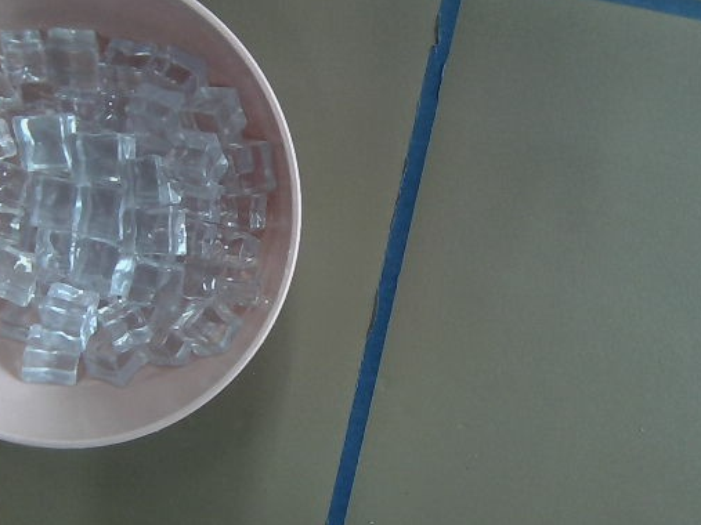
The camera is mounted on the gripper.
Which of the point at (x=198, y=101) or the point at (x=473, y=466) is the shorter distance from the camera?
The point at (x=198, y=101)
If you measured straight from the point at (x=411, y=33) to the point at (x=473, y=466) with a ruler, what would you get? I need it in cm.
Roughly 24.1 centimetres
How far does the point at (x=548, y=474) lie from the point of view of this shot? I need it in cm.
Roughly 35.9 centimetres
